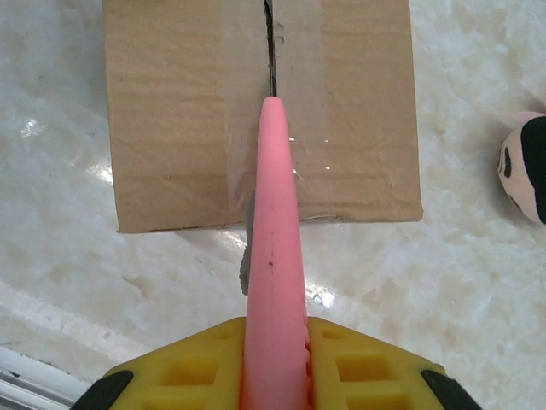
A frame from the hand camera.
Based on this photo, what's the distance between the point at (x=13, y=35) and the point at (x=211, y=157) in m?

0.253

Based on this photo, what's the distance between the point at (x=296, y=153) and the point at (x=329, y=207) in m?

0.027

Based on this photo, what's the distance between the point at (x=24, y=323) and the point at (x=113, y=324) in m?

0.065

